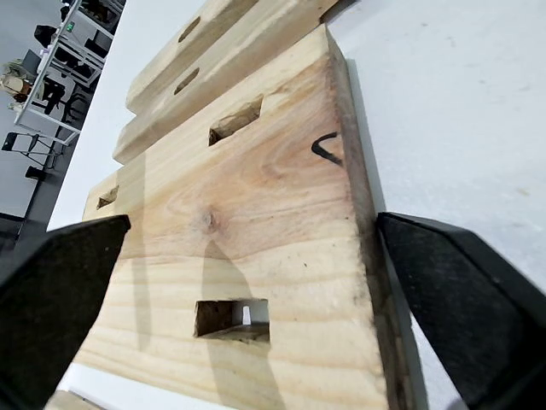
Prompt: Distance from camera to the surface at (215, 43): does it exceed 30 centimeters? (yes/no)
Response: no

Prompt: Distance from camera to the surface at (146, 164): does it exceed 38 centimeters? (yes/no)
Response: no

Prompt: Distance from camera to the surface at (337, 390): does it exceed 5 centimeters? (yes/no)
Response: yes

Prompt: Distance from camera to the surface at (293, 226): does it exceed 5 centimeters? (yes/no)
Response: yes

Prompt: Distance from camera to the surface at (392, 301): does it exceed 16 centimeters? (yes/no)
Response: no

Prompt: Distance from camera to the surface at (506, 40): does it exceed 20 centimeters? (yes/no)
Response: no

